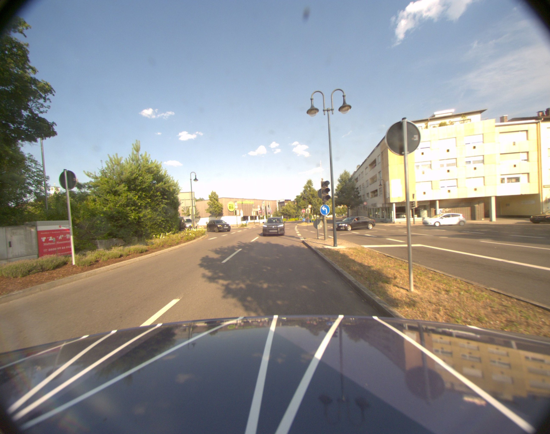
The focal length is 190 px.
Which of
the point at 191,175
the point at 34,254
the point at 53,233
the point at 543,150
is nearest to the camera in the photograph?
the point at 34,254

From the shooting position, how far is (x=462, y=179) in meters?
25.8

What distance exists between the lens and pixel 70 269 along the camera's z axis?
6.16 metres

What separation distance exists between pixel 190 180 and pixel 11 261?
15.6 metres

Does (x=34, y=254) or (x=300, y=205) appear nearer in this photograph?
(x=34, y=254)

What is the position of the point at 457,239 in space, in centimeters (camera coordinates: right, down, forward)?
(1073, 120, 1144)

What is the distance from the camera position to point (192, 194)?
21.3 meters

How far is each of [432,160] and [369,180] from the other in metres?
14.0

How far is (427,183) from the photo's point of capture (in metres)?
26.8

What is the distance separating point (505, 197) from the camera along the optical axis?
2892cm

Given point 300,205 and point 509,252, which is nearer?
point 509,252

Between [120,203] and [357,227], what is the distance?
1935cm

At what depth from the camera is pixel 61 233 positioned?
8.23 m

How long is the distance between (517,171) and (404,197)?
1387cm

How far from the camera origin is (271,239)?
14.7m

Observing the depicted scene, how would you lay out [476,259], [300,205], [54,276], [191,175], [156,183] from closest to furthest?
[54,276] < [476,259] < [156,183] < [191,175] < [300,205]

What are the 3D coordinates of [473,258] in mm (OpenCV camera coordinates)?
(6902, 1365, 6754)

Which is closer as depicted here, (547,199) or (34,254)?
(34,254)

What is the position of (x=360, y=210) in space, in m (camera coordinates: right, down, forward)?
(22.53, -2.29, 51.35)

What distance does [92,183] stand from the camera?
11.4 m

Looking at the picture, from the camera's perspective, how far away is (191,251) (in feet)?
33.3

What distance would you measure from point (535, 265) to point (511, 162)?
31916 millimetres

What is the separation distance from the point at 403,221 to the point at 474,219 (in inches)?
349
